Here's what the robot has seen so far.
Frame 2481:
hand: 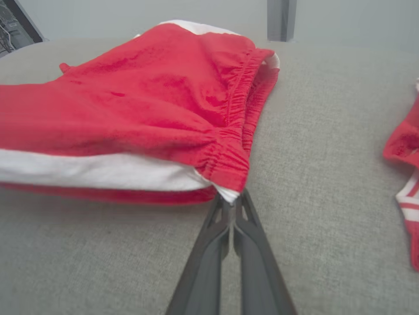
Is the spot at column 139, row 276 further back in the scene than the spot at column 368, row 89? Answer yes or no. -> no
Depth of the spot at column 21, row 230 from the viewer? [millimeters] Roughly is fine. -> 191 millimetres
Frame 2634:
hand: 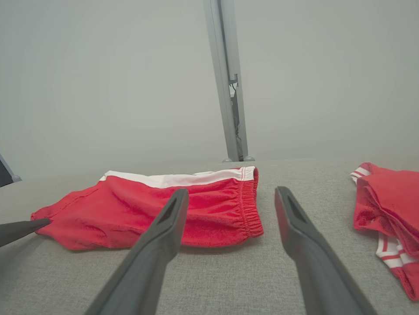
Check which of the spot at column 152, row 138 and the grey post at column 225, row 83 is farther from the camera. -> the spot at column 152, row 138
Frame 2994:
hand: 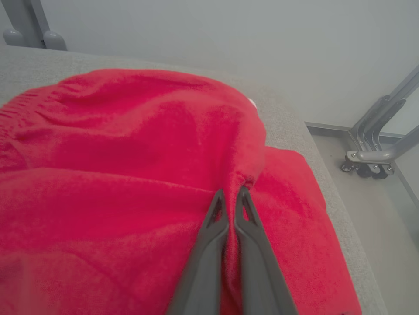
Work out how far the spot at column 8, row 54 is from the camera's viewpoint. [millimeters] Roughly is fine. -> 276 millimetres
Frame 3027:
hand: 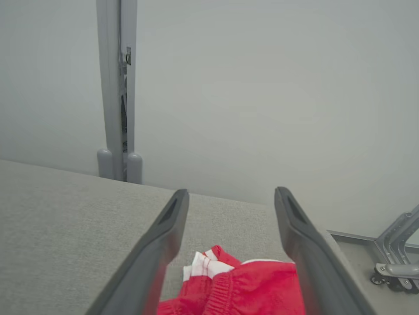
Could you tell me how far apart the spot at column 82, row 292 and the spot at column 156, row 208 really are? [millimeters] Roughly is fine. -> 132 millimetres
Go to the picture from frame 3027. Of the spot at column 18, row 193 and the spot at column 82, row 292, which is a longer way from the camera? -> the spot at column 18, row 193
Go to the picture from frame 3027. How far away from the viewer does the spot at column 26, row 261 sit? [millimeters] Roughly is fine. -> 213 millimetres
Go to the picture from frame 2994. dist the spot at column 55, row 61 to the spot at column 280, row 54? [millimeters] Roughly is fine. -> 457 millimetres
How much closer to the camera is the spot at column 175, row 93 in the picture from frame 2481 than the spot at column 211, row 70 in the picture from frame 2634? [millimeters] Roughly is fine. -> 446 millimetres
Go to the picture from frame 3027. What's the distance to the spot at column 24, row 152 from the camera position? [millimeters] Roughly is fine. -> 554 millimetres
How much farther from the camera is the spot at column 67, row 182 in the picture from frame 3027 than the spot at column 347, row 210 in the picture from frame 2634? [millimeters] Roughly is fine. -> 94 millimetres
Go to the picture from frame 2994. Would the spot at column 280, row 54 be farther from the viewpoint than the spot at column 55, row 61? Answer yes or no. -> yes
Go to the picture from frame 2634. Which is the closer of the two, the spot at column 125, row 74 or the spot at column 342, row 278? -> the spot at column 342, row 278
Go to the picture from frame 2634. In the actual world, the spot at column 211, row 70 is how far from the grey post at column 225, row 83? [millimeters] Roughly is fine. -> 50 millimetres
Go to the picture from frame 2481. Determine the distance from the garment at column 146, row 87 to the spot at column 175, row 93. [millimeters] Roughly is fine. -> 29 millimetres
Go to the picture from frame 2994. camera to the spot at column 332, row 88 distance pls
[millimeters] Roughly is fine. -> 592 millimetres
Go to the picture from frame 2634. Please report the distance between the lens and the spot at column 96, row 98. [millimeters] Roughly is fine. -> 742 millimetres
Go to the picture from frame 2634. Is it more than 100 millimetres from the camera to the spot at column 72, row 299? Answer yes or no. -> yes
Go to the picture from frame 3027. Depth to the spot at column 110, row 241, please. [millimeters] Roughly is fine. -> 246 millimetres
